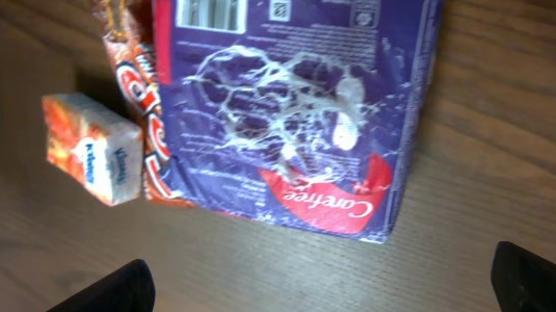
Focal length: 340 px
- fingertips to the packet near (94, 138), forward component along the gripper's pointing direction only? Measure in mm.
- approx. 113 millimeters
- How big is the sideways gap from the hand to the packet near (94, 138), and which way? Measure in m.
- 0.130 meters to the left
